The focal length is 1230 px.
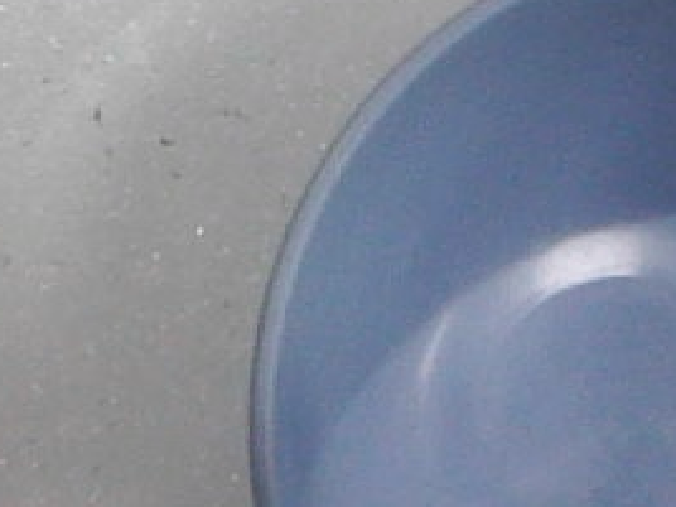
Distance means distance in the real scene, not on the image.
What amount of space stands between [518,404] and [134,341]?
0.224 ft

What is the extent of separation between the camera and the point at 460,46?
17.3 centimetres

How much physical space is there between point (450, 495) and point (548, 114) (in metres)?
0.067

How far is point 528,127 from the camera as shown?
0.664 ft

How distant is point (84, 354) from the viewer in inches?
8.39

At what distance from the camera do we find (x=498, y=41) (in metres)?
0.178

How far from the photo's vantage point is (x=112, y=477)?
0.210 m

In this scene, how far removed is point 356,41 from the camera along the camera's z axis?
22.9 cm

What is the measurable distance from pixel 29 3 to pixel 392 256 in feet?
0.270

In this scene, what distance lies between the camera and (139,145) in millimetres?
221

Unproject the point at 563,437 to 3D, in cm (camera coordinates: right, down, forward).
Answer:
(3.9, 3.2, 21.8)

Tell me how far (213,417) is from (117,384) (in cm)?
1.8

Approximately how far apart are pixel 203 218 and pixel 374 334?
38 millimetres

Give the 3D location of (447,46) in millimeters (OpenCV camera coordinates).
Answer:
(15, -28, 172)

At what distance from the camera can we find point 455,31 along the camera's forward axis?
172 mm

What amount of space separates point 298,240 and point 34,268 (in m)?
0.069

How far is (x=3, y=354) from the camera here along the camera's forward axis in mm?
212

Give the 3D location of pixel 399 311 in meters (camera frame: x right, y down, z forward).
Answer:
(0.011, 0.010, 0.214)
